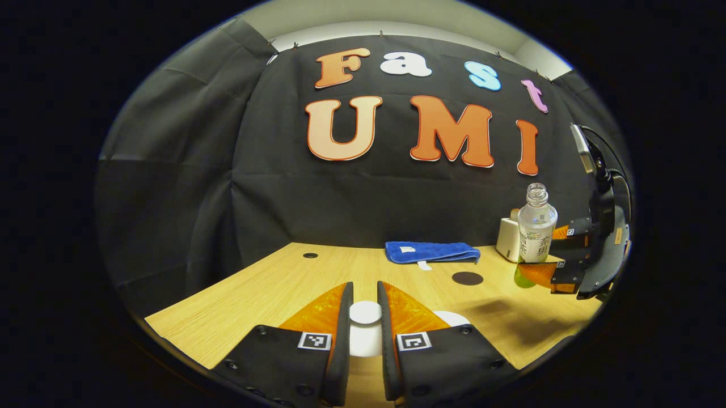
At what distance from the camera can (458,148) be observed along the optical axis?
61.5cm

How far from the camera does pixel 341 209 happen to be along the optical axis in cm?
71.0

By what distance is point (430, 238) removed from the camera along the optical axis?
2.320 feet

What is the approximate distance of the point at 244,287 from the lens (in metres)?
0.310

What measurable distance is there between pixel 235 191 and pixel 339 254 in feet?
1.700

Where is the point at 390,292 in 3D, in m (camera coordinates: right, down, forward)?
(0.021, 0.073, 0.124)

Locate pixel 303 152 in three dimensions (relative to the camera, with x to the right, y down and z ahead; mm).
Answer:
(-243, -253, 679)

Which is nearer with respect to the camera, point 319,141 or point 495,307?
point 495,307

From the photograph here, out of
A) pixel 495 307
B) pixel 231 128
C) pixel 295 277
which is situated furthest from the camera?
pixel 231 128

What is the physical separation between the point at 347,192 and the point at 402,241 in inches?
12.29

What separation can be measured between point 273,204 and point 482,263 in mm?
853

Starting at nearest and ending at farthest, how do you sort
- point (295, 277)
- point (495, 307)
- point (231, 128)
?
point (495, 307) < point (295, 277) < point (231, 128)

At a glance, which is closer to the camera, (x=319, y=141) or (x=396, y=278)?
(x=396, y=278)

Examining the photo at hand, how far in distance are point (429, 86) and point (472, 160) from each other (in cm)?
41.0

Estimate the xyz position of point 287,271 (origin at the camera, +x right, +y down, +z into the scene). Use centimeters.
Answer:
(-21.6, 20.6, 45.7)

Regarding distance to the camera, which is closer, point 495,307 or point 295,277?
point 495,307

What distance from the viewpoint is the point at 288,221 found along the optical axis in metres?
0.725

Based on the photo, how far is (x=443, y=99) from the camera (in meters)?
0.585

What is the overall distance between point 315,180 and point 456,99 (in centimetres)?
73.3

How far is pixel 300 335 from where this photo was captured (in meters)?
0.061

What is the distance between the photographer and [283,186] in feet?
2.289

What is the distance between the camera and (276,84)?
1.996 feet

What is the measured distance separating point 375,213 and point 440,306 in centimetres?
46.7
